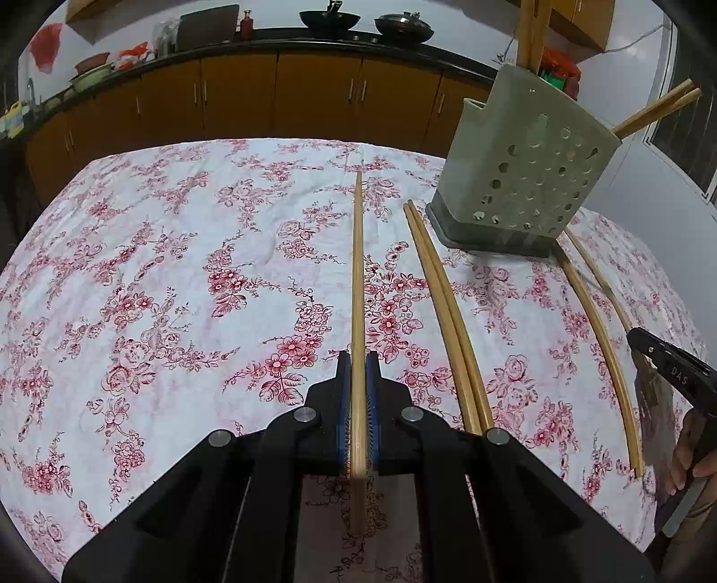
- farther object (the point at (443, 213) | the point at (310, 281)): the point at (443, 213)
- the point at (152, 393) depth: 4 in
- the point at (434, 176) camera range: 11 in
